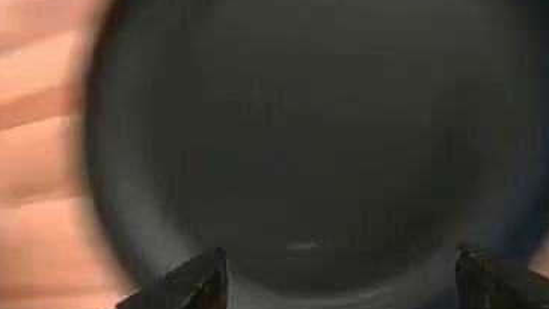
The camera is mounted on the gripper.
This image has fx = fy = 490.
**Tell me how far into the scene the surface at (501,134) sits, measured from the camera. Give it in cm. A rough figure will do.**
17 cm

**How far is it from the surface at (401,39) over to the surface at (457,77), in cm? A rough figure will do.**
3 cm

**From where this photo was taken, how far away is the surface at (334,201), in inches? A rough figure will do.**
7 in

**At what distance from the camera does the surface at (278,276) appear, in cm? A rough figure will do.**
19 cm

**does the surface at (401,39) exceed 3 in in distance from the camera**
yes

